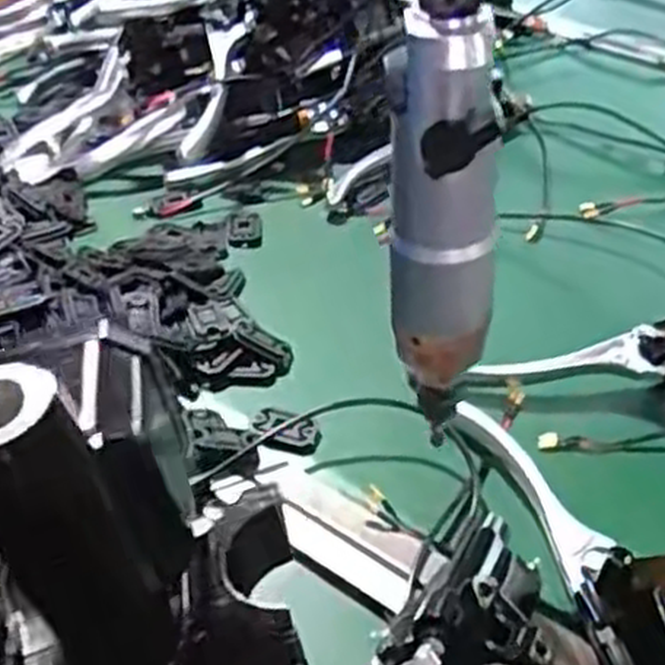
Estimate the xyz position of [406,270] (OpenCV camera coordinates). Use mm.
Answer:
(29, -24, 374)

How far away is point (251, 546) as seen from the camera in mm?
183

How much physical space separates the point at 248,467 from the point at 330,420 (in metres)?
0.052

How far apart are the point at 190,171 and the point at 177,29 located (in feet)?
0.340

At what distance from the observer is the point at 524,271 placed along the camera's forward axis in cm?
68.0

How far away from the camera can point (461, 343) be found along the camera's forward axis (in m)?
0.385

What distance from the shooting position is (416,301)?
37.9cm

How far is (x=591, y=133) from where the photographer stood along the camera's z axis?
784 millimetres

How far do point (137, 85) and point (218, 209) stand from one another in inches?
4.71

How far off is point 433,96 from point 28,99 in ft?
1.922

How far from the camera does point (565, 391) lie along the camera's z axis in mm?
557

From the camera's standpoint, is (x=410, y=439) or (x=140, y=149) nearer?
(x=410, y=439)

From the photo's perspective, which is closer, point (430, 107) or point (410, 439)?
point (430, 107)

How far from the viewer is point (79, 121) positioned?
0.701 meters

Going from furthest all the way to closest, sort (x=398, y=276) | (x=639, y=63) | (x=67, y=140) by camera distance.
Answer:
(x=639, y=63), (x=67, y=140), (x=398, y=276)

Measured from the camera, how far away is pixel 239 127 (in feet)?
2.295

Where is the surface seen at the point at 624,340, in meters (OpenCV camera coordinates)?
(0.166, 0.005, 0.545)

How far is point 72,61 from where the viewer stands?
0.804 meters

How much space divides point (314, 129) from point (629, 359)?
0.970 ft

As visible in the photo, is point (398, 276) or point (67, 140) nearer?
point (398, 276)

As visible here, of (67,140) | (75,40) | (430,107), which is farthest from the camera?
(75,40)

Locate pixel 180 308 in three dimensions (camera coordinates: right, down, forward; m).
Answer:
(-0.090, -0.014, 0.564)
